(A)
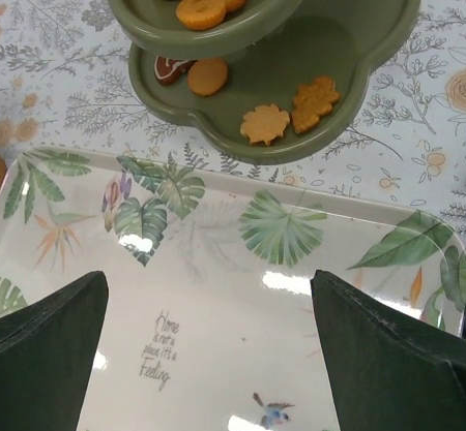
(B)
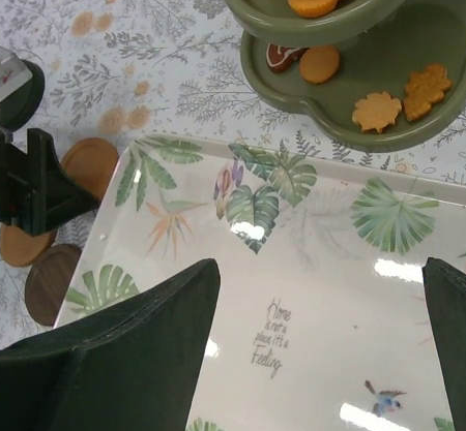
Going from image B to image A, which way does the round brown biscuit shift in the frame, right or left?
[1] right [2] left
[2] left
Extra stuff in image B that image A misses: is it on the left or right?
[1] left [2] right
[1] left
